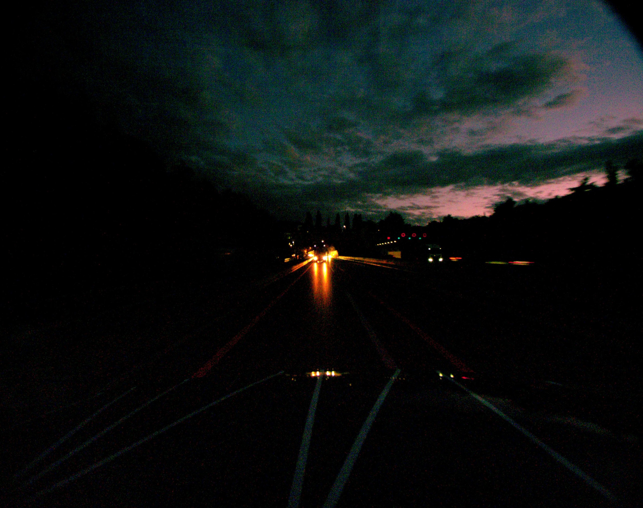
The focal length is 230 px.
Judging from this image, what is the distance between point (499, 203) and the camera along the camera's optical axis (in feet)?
192

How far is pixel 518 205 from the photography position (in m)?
55.6

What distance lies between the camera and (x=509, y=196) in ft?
186

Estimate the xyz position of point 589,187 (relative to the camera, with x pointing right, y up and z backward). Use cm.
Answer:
(4730, 1221, -4012)

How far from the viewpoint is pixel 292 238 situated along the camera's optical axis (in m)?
76.2

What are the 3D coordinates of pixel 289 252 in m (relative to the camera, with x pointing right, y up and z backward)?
(-7.82, 0.83, -53.14)

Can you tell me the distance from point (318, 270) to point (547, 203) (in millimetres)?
59434

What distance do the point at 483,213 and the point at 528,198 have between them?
614 inches

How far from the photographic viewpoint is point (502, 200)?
57260 mm

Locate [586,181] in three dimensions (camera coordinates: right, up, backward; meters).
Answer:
(49.31, 13.94, -42.28)

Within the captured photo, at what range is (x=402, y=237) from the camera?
76.1 m

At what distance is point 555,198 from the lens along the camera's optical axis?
159 feet

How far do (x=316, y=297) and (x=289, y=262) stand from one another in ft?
117

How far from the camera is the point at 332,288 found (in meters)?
11.0

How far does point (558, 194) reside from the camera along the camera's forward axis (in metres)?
48.5
